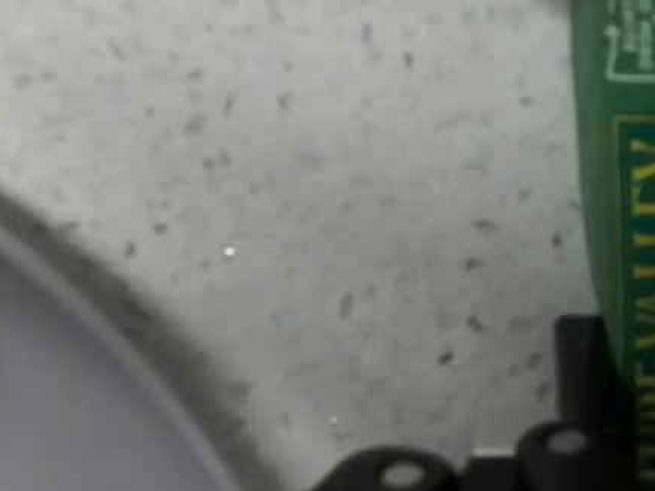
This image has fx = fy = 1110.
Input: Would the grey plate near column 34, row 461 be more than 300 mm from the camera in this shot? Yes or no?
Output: No.
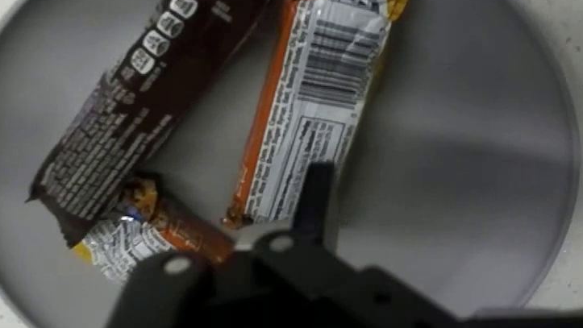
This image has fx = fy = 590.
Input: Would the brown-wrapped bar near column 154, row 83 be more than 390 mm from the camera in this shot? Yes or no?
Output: No.
